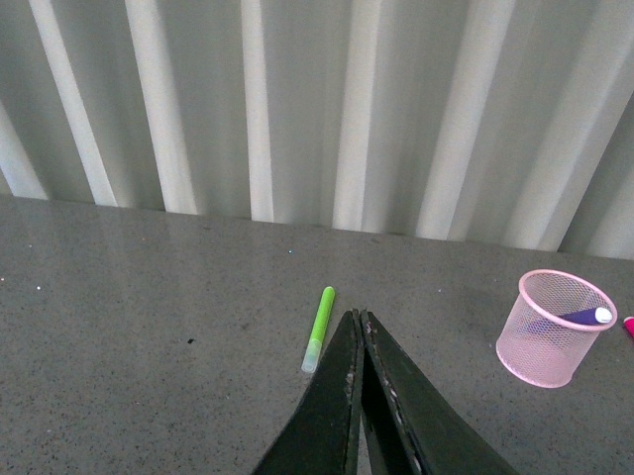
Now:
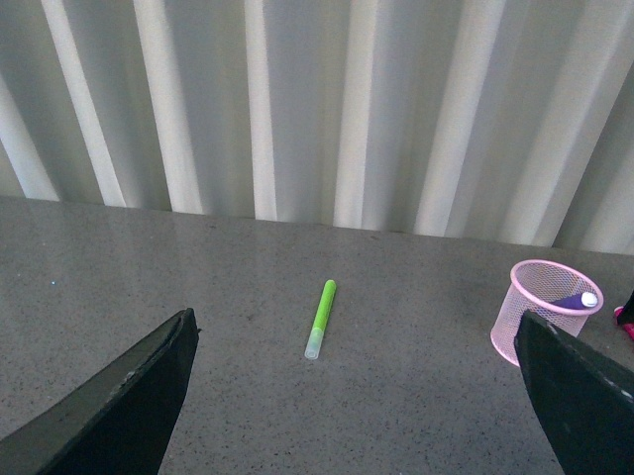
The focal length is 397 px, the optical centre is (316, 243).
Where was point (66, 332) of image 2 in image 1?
[51, 341]
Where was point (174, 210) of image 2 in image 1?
[168, 210]
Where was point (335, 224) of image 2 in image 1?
[334, 226]
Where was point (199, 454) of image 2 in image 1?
out of view
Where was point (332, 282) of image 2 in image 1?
[331, 289]
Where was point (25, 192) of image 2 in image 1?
[12, 190]
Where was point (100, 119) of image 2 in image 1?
[89, 115]
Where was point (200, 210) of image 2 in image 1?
[194, 210]
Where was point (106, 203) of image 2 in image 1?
[97, 202]
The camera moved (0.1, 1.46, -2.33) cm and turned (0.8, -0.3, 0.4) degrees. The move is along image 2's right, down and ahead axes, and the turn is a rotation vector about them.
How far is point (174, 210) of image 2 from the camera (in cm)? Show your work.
Match in image 1: (168, 210)
Lens distortion: small
Corrected for the turn = (168, 210) rotated by (-0.8, 0.3, -0.4) degrees = (170, 217)
Parallax in y = 217 − 210 = 7 px, too small to triangulate
Depth by eye ≈ 73.9 cm
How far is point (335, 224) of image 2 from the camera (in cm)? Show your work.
Match in image 1: (334, 226)
Lens distortion: small
Corrected for the turn = (334, 226) rotated by (-0.8, 0.3, -0.4) degrees = (336, 231)
Parallax in y = 231 − 224 = 7 px, too small to triangulate
Depth by eye ≈ 72.3 cm
